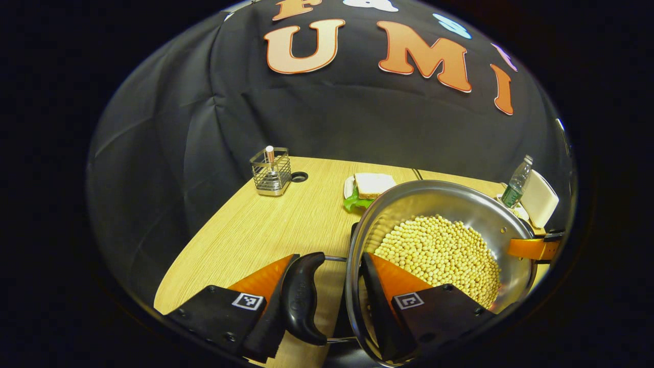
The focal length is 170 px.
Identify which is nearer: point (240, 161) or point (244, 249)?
point (244, 249)

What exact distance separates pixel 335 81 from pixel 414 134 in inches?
13.13

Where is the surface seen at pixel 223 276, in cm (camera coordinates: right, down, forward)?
(-18.2, 18.1, 19.6)

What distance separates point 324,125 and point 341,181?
0.24 meters

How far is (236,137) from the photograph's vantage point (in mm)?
587

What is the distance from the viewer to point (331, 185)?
0.47m

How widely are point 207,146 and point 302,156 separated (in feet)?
1.36

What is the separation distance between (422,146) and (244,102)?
0.71 meters

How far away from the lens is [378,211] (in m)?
0.15

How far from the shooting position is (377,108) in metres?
0.45

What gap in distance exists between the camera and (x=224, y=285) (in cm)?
17.8

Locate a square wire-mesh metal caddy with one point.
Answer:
[271,171]

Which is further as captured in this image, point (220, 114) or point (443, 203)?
point (220, 114)

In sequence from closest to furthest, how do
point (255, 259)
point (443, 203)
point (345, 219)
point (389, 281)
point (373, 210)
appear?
1. point (389, 281)
2. point (373, 210)
3. point (443, 203)
4. point (255, 259)
5. point (345, 219)

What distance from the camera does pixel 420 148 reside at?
511 millimetres

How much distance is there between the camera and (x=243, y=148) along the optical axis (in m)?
0.63

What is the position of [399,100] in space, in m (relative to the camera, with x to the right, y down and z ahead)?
(0.235, -0.309, 0.415)

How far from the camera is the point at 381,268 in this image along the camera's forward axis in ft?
0.34

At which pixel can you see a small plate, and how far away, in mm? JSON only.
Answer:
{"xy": [349, 187], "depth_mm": 398}
